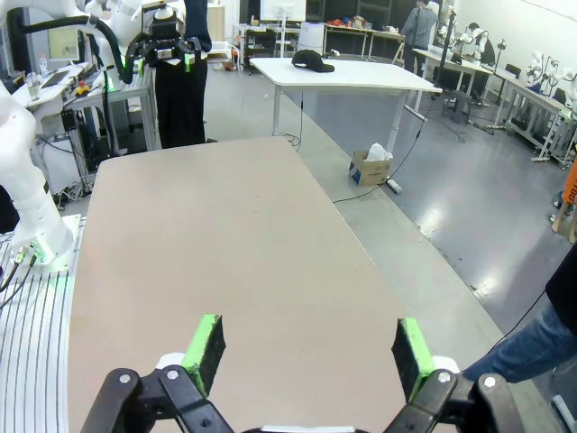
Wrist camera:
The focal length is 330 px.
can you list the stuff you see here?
there's a tan tabletop, a gripper, white robot arms, tables, a black cap, a small cardboard box with something white in it, cables and a few people.
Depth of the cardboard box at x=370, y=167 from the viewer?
around 2.51 metres
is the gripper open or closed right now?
the gripper is open, with its two fingers spread apart.
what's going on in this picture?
a gripper with green-lined fingers is held over a bare tan tabletop in a busy robotics lab, with people, desks and robot arms around it.
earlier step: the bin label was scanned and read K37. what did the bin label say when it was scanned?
it read K37.
